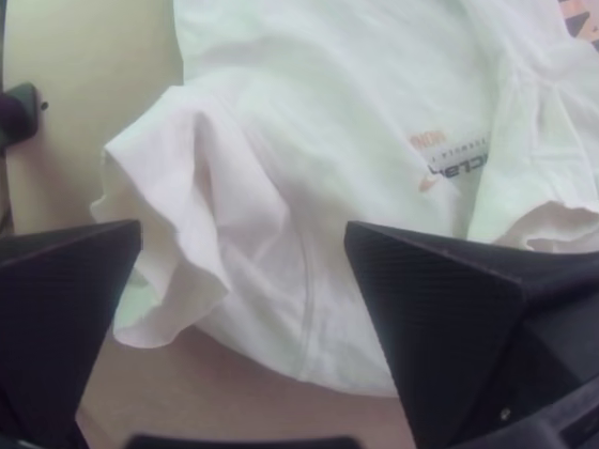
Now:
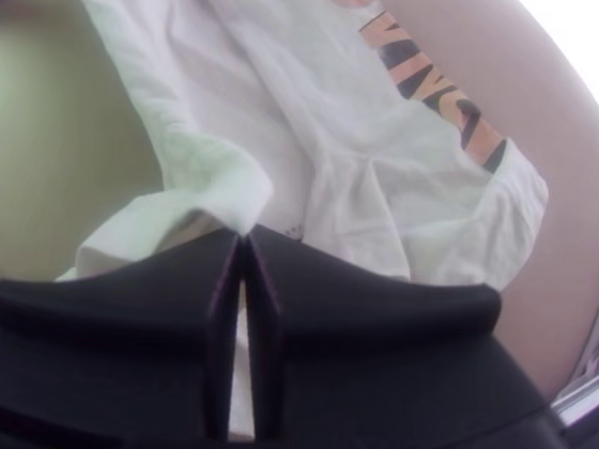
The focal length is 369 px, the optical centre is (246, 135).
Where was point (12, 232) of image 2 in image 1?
[93, 101]
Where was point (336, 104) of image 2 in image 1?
[518, 18]
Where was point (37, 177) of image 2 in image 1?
[142, 35]
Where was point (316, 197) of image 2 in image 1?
[504, 111]
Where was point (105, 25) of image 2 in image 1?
out of view
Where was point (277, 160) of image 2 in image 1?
[459, 62]
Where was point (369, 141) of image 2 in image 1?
[548, 67]
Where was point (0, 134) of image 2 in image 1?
out of view
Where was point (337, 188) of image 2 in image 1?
[526, 107]
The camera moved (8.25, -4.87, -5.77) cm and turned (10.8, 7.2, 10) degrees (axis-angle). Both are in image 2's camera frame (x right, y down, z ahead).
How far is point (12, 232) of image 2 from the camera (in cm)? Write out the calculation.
Same point in image 1: (93, 101)
Lens distortion: too large to triangulate
Depth by eye ≈ 28.6 cm
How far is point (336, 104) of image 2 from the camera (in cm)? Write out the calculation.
Same point in image 1: (518, 18)
Lens distortion: too large to triangulate
Depth by eye ≈ 30.2 cm
